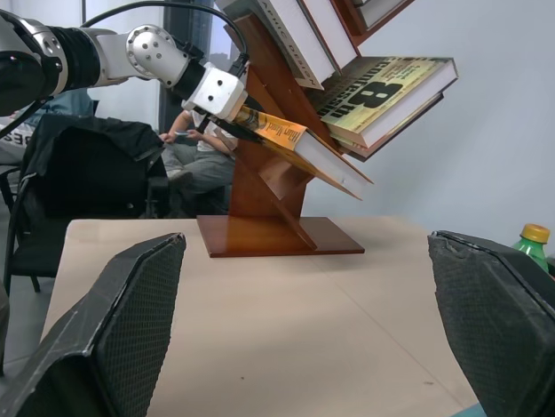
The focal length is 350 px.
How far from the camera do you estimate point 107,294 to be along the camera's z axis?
0.07 m

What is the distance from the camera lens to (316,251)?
2.031 ft

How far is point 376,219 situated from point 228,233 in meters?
0.38

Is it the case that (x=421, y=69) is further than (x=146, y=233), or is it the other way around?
(x=146, y=233)

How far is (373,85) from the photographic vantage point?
527 mm

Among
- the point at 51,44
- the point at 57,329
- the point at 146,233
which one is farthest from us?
the point at 146,233

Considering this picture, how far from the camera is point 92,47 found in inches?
14.51

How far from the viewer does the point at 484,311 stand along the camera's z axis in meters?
0.07

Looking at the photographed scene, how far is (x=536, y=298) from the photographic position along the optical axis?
63 mm

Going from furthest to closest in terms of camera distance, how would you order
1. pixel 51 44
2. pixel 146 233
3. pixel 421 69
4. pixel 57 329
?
pixel 146 233
pixel 421 69
pixel 51 44
pixel 57 329

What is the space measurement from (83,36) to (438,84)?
0.44 metres

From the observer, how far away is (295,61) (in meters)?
0.47

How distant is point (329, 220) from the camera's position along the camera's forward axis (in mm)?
764

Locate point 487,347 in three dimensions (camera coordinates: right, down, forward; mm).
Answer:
(44, 29, 72)

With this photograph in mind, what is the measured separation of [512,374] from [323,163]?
1.258 feet

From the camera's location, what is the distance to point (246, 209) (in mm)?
730

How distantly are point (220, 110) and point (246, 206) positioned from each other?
344mm

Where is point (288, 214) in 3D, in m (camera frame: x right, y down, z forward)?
(0.018, 0.011, 0.609)

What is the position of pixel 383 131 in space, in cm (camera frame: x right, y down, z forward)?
(14.4, -10.6, 47.7)

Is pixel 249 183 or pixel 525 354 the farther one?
pixel 249 183

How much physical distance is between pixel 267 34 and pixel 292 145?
18.1 centimetres

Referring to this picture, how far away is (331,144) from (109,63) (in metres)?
0.34

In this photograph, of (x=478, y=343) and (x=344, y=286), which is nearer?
(x=478, y=343)
